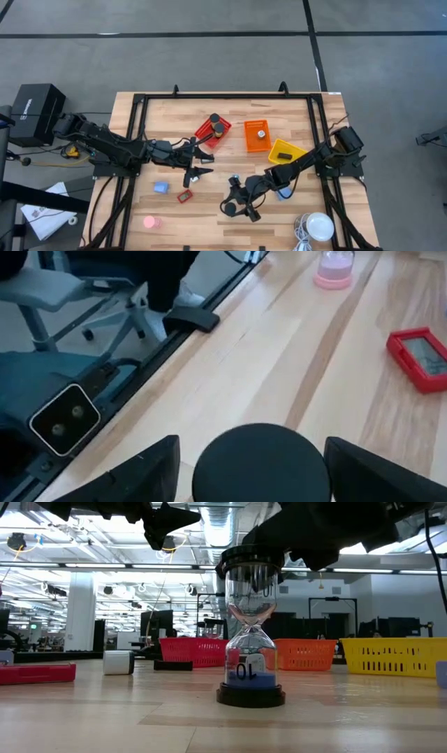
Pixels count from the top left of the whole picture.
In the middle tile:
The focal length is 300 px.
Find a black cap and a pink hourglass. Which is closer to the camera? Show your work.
Black cap: pixel (262, 490), depth ≈ 9.0 cm
Pink hourglass: pixel (336, 260), depth ≈ 33.2 cm
Comparison: 9.0 < 33.2
Answer: black cap
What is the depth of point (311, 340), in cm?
29.1
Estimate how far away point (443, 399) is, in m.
0.230
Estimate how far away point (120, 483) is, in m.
0.069
